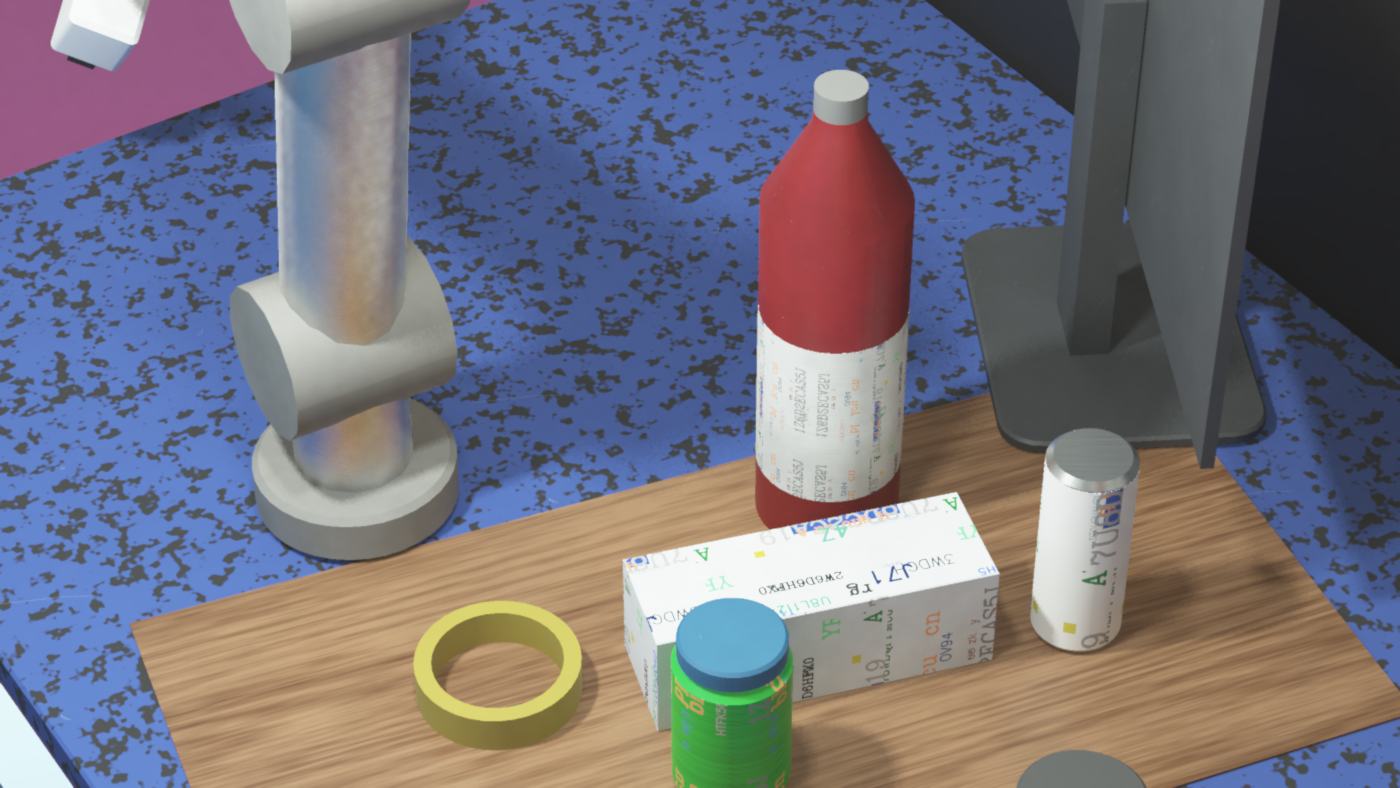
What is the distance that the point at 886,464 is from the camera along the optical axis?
75.22 inches

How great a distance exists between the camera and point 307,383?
183.6 centimetres

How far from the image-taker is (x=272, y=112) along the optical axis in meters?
2.279

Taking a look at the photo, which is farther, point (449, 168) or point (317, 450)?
point (449, 168)

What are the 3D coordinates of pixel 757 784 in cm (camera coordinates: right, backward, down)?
(3.1, -175.8, 21.4)

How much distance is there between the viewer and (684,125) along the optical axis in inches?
89.28

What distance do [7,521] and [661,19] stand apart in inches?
26.35

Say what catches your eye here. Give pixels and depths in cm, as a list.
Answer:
- jar (731, 697): 171.3 cm

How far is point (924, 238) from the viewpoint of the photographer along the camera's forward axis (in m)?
2.170

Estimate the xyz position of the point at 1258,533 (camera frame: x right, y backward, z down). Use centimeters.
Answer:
(33.9, -194.7, 8.5)

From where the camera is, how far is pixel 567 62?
232.6 cm

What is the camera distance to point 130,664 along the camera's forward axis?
1.866m

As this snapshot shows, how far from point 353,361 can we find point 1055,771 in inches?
19.14

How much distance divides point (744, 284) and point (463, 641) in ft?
1.251

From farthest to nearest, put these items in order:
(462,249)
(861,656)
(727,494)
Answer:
(462,249), (727,494), (861,656)

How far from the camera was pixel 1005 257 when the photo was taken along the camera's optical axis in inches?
84.05

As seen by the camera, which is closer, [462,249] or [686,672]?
[686,672]

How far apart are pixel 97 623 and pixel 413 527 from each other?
19.4 centimetres
